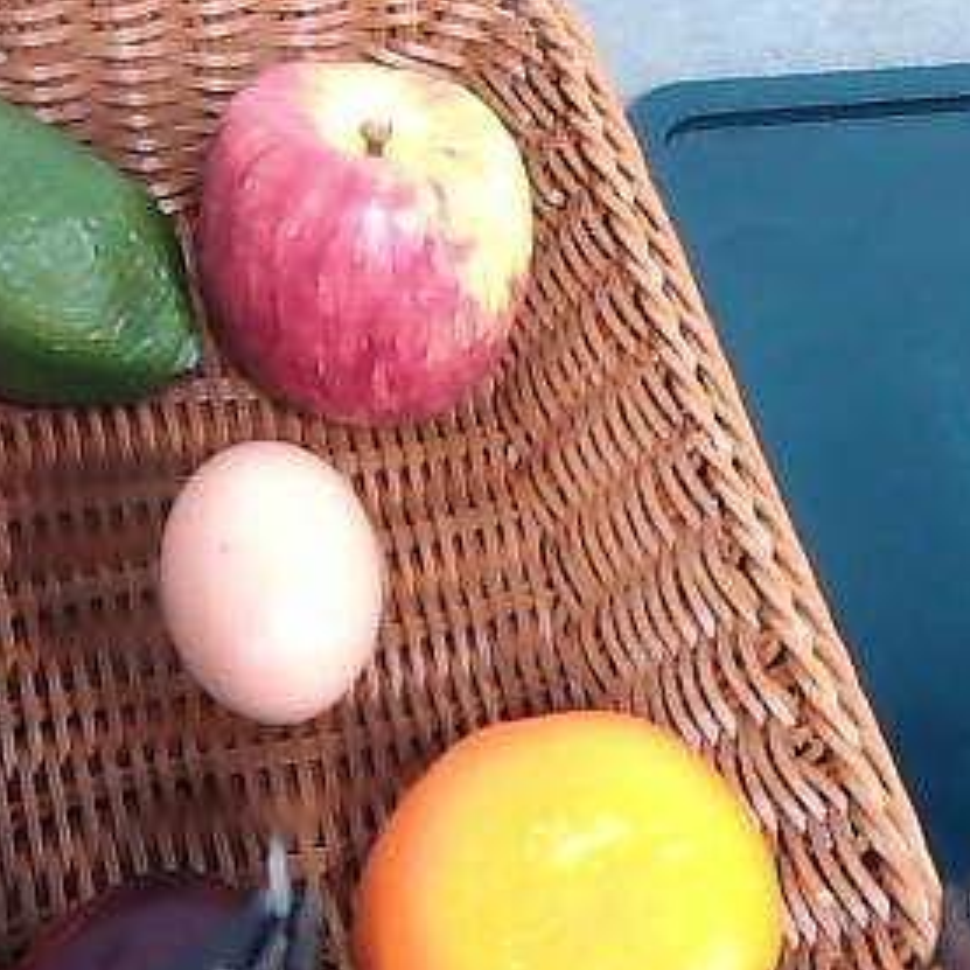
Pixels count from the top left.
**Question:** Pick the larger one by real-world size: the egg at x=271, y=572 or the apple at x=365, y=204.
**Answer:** The apple.

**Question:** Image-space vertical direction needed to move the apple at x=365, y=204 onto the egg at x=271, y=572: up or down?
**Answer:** Down.

